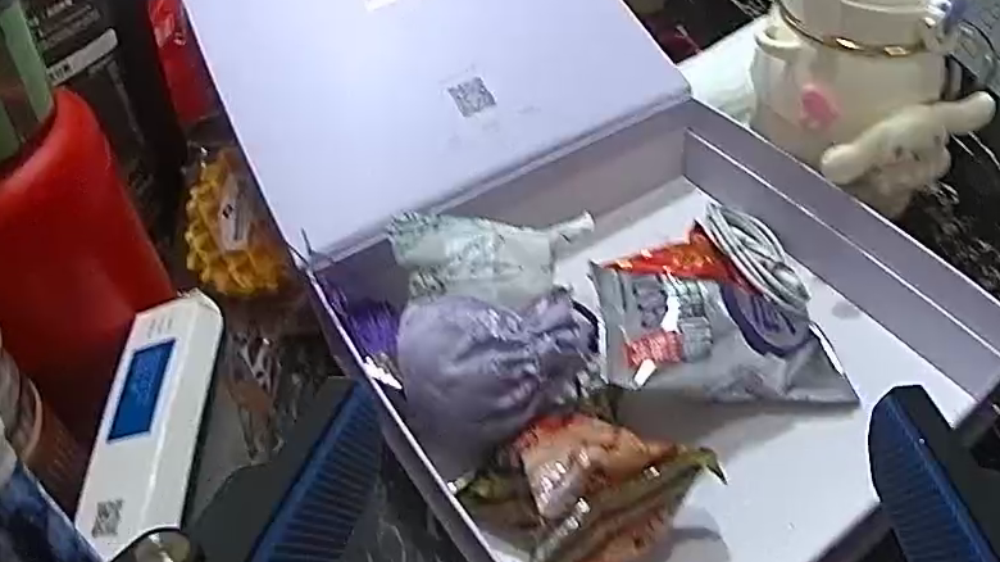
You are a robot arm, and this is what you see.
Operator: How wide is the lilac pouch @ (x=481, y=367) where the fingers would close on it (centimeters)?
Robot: Approximately 4.9 cm.
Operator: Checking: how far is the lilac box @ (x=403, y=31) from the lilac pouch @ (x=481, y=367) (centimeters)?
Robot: ~19.6 cm
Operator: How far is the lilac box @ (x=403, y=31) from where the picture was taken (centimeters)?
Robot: Close to 39.0 cm.
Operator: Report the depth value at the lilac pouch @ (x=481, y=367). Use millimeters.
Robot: The lilac pouch @ (x=481, y=367) sits about 270 mm away.
